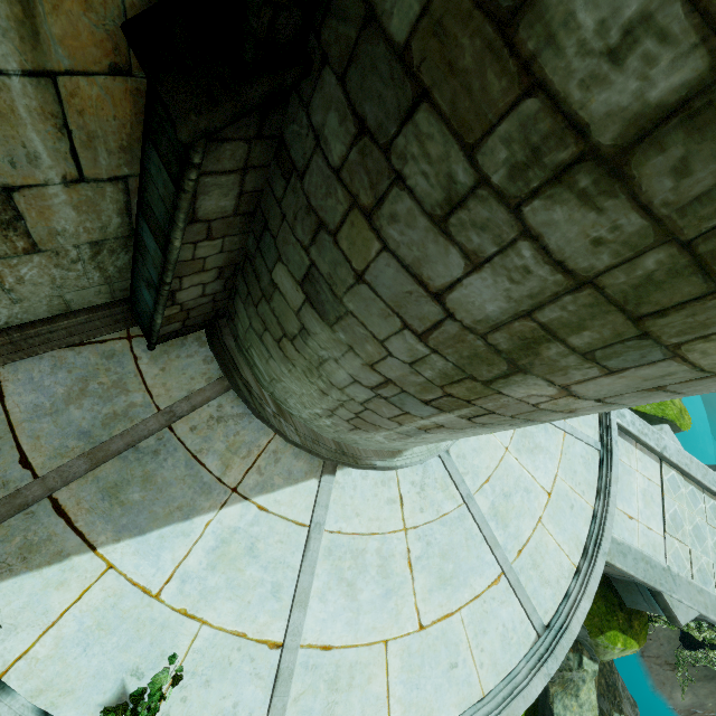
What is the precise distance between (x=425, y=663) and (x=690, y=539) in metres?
8.83

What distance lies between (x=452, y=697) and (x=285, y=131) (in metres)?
7.74

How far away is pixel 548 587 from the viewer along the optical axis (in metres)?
6.96

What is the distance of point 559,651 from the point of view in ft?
21.0

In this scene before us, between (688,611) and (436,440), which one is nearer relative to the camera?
(436,440)

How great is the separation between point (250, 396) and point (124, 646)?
3.22 m

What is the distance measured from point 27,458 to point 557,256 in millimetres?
5744

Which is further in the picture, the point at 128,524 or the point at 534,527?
the point at 534,527

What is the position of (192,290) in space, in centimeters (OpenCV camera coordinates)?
(-199, -82, 432)

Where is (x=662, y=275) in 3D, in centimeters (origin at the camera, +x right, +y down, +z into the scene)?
(139, -37, 163)

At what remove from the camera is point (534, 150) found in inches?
60.1

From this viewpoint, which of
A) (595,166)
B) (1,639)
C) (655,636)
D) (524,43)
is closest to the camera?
(524,43)

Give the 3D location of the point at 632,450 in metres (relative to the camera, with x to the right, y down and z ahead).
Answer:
(7.46, 2.51, 9.73)

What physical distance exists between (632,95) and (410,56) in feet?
3.13

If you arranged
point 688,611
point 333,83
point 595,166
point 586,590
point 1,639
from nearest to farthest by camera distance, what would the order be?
point 595,166 → point 333,83 → point 1,639 → point 586,590 → point 688,611

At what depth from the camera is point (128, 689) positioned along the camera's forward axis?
400cm

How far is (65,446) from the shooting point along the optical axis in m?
4.43

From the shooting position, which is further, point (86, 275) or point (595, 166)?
point (86, 275)

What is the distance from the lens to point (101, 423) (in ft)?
15.3

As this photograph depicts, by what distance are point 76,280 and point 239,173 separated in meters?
2.74

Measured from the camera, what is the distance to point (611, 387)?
8.23 ft

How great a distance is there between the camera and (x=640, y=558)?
815 cm

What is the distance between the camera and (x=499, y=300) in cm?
212
